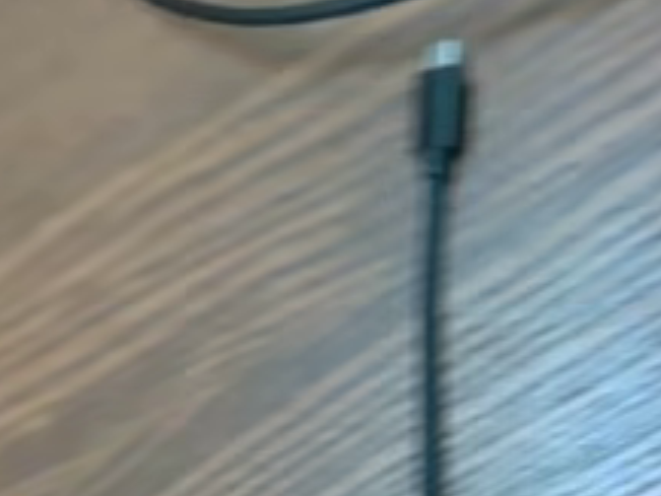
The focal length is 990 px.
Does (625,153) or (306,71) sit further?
(306,71)

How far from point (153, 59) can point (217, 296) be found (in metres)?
0.08

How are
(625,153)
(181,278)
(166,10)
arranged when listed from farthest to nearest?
1. (166,10)
2. (181,278)
3. (625,153)

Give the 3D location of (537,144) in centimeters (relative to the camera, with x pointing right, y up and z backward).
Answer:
(4.5, 2.3, -23.3)

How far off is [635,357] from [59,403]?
0.480ft

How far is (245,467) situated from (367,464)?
0.03 m

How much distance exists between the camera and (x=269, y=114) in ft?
0.87

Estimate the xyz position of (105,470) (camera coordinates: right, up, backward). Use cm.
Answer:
(-5.9, -5.8, -25.1)

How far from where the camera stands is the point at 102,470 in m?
0.25

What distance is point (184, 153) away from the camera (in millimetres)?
271

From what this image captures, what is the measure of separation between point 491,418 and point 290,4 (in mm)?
125

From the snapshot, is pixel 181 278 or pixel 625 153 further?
pixel 181 278

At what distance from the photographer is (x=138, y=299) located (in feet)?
0.86

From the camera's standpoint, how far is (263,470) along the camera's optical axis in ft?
0.77

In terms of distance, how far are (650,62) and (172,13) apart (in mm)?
133

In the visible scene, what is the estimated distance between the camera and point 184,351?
25.2 centimetres

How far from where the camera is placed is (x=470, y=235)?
232 mm

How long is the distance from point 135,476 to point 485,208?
109 millimetres

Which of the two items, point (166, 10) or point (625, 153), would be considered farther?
point (166, 10)

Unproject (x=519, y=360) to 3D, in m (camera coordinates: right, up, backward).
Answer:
(0.039, -0.024, -0.219)

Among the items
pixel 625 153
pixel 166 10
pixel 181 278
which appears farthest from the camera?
pixel 166 10

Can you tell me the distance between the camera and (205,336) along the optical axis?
9.89 inches

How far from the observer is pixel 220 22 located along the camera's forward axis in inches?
10.49
